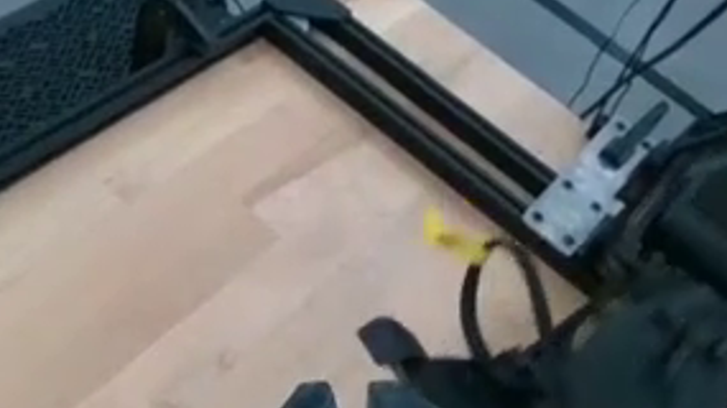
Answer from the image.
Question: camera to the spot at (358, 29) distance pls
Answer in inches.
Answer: 30.7 inches

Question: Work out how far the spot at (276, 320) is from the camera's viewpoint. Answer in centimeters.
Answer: 58.2 centimeters

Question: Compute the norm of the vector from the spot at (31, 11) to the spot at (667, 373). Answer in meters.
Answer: 0.968 meters

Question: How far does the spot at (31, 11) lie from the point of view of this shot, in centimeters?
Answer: 107.1 centimeters

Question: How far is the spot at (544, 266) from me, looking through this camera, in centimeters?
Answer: 70.5 centimeters

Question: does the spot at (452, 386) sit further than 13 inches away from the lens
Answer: yes

